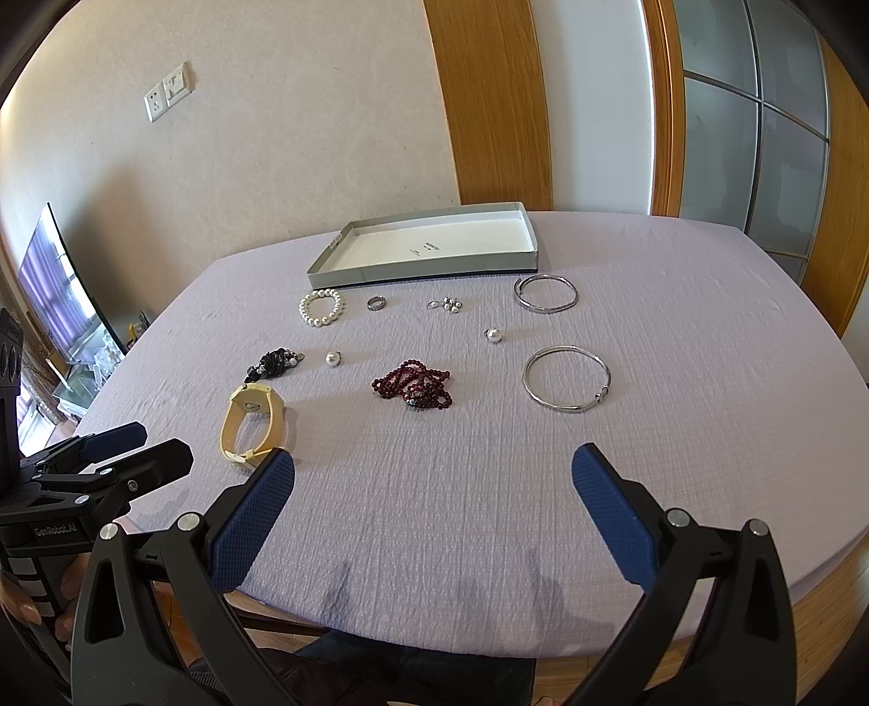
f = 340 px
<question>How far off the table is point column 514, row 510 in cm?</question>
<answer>roughly 0.0 cm</answer>
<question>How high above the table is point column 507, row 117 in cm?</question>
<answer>roughly 16.8 cm</answer>
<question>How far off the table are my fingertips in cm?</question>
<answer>roughly 10.1 cm</answer>
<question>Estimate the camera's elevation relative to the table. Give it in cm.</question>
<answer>roughly 21.6 cm</answer>
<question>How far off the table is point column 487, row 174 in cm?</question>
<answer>roughly 6.8 cm</answer>
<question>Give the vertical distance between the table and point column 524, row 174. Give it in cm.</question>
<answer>roughly 6.5 cm</answer>
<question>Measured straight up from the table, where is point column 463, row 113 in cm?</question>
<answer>roughly 18.0 cm</answer>
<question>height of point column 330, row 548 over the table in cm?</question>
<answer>roughly 0.0 cm</answer>
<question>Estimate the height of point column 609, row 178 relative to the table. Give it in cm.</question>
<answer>roughly 6.0 cm</answer>
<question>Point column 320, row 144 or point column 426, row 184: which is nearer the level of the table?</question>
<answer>point column 426, row 184</answer>
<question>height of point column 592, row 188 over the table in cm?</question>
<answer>roughly 3.9 cm</answer>
